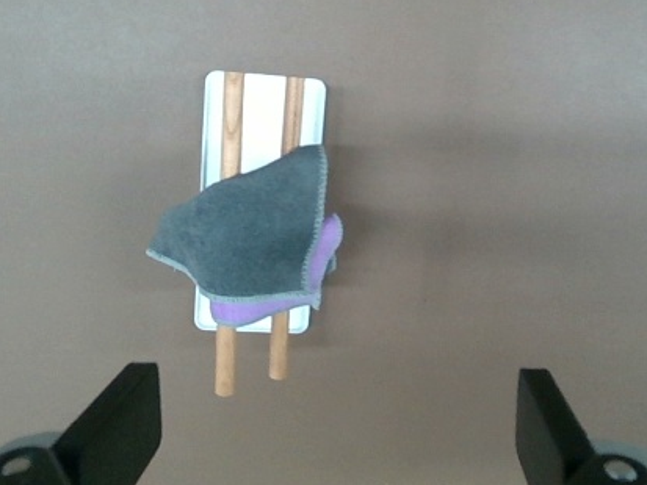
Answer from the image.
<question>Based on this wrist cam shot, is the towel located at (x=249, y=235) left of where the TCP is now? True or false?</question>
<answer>true</answer>
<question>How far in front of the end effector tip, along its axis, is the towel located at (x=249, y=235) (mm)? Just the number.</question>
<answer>266</answer>
